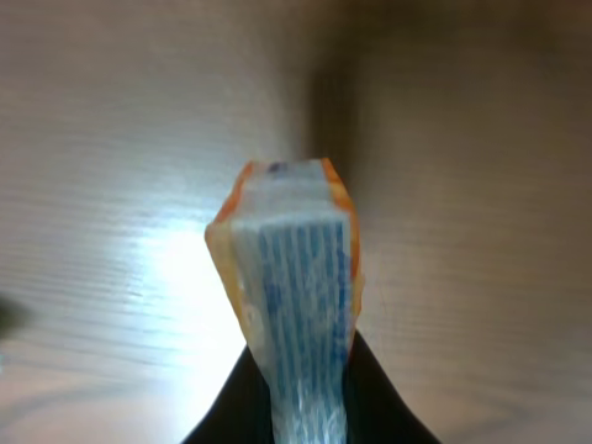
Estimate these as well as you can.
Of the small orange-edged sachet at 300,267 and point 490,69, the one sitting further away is point 490,69.
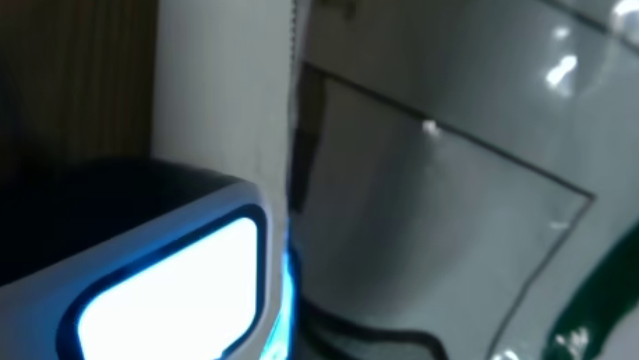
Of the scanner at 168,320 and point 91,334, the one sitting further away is the scanner at 168,320.
